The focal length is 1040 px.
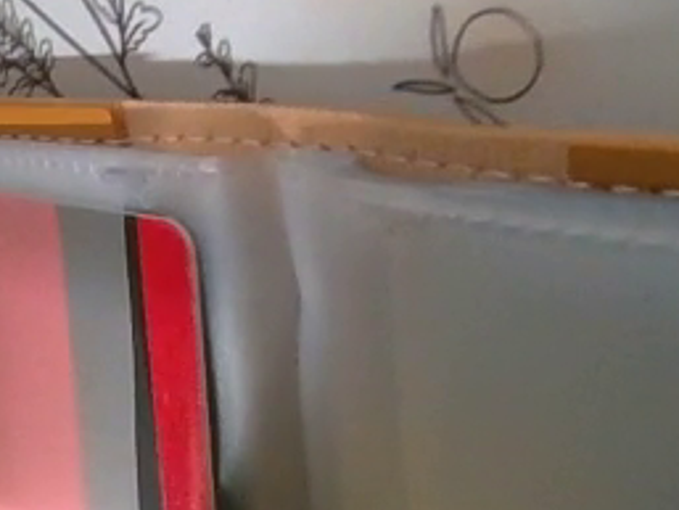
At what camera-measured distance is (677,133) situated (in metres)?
0.071

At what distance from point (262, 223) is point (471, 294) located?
19 millimetres

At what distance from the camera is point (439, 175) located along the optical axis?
7.7cm

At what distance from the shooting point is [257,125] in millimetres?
86

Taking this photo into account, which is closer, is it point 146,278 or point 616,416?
point 616,416

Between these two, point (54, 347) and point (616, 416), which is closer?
point (616, 416)

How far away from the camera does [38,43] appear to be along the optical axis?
0.102 m

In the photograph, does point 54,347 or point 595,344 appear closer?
point 595,344

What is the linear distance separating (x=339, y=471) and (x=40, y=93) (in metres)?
0.049

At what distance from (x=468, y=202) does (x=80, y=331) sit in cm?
4.4

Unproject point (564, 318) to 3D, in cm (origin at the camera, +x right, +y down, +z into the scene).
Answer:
(1.5, 0.4, 7.2)

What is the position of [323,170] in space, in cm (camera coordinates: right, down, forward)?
(-0.1, -0.7, 8.1)

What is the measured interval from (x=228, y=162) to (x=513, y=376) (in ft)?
0.093

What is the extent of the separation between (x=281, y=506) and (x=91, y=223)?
0.031 m

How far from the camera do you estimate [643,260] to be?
0.068 meters

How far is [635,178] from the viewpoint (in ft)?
0.231

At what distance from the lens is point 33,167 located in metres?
0.098

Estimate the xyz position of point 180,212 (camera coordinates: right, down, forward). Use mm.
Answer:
(-14, -4, 88)

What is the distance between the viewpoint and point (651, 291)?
0.224ft

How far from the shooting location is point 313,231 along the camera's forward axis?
82mm
